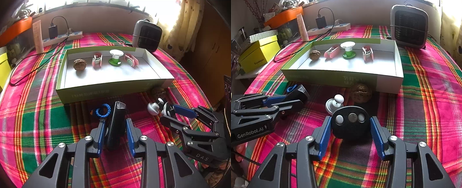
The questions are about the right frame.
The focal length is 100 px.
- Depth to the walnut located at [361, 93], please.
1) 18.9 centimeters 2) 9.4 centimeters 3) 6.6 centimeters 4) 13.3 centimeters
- 4)
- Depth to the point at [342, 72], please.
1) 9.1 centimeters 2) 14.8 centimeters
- 2)
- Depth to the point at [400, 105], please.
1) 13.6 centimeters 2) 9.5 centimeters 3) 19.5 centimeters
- 1)
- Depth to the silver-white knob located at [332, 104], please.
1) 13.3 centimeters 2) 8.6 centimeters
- 1)
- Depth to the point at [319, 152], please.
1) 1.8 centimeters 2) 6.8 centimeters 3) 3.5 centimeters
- 2)
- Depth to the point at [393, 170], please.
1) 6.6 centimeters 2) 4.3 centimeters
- 2)
